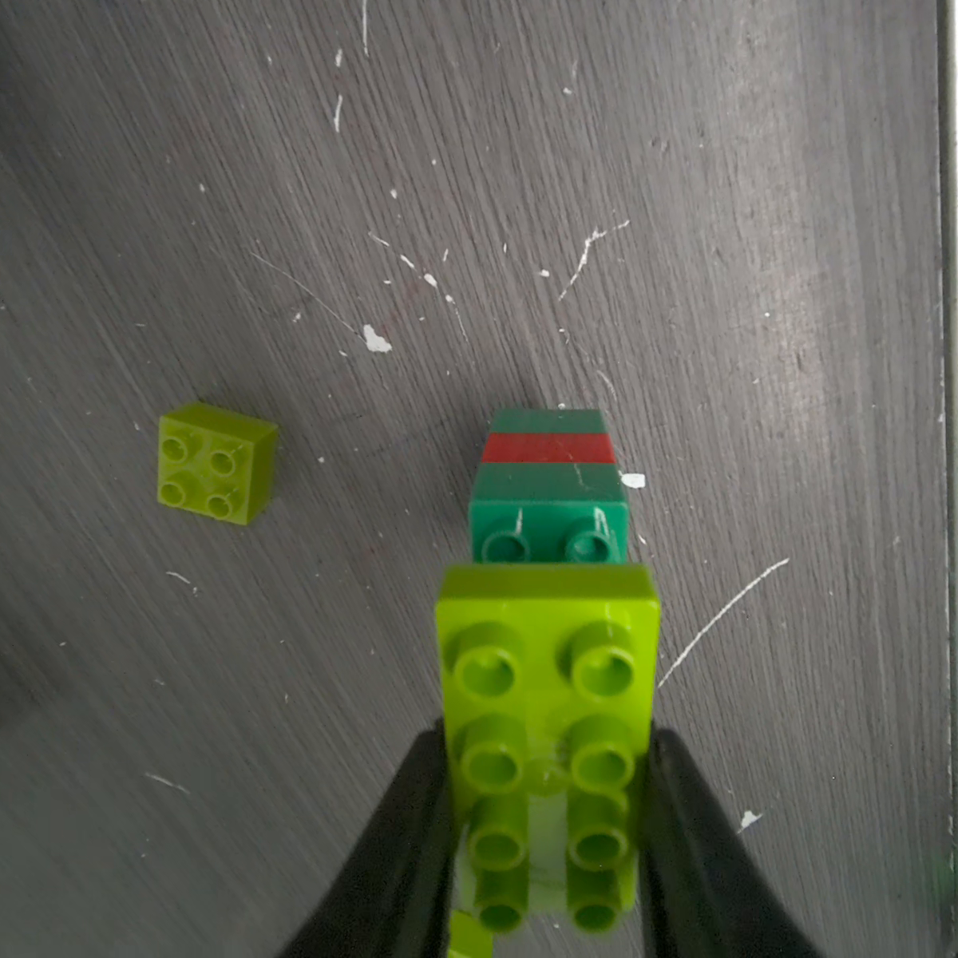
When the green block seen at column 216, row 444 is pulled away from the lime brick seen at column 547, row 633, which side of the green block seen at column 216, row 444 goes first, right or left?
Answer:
Left.
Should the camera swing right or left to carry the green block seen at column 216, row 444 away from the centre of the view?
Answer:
Right.
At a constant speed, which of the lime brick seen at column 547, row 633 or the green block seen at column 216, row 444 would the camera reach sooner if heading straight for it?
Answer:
The lime brick.
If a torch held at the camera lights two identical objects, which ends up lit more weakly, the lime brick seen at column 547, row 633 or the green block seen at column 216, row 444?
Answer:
The green block.
